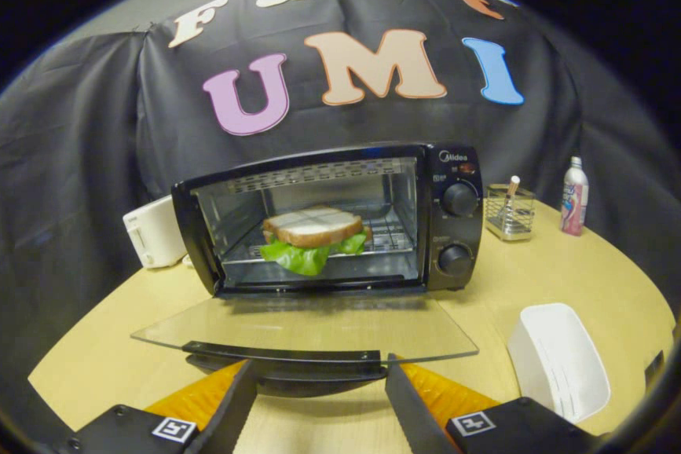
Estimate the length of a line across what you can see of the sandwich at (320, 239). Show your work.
True span ≈ 12.9 cm
Edge pixels: (261, 252), (370, 229)
Span in the image = sqrt((370 - 261)^2 + (252 - 229)^2) = 111 px
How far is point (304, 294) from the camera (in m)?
0.322
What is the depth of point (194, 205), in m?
0.271
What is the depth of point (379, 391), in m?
0.185
